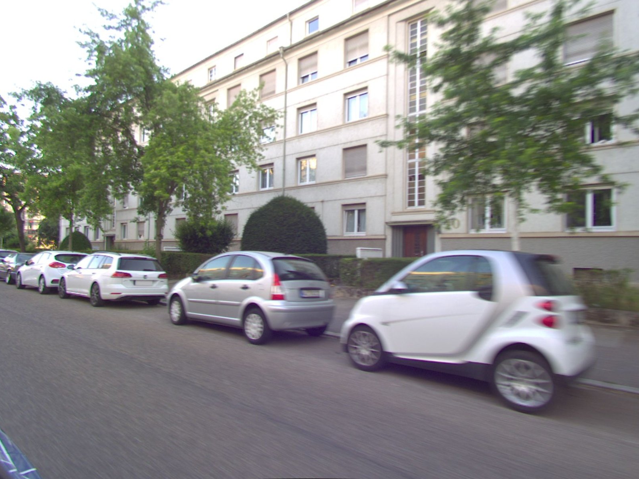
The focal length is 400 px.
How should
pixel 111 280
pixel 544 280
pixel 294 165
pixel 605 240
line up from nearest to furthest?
pixel 544 280 → pixel 111 280 → pixel 605 240 → pixel 294 165

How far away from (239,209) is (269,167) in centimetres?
378

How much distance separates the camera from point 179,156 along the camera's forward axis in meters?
14.8

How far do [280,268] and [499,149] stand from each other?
5.32 meters

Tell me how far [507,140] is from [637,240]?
8284 mm

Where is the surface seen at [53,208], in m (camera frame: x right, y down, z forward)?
(-16.75, -1.88, 24.74)

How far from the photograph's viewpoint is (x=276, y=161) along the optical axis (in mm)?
25272

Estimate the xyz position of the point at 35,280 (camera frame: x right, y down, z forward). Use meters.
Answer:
(-9.81, 1.37, 13.56)

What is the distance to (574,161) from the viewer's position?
840cm

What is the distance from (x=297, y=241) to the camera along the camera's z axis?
16553mm

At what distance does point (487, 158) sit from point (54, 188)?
83.0 ft

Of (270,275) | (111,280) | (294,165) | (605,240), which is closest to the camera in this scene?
(270,275)

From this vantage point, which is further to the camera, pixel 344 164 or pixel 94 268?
pixel 344 164

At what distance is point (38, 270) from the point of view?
13.5 m

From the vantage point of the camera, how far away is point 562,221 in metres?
15.0

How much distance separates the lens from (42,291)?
42.9 ft

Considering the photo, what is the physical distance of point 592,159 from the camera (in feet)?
24.5

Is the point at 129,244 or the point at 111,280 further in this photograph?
the point at 129,244

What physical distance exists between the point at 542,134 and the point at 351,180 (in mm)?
13020

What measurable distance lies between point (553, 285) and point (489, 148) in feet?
21.4

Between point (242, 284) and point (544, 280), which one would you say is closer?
point (544, 280)

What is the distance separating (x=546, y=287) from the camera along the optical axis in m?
3.85

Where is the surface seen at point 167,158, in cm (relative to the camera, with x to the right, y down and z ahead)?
(-568, -294, 1472)
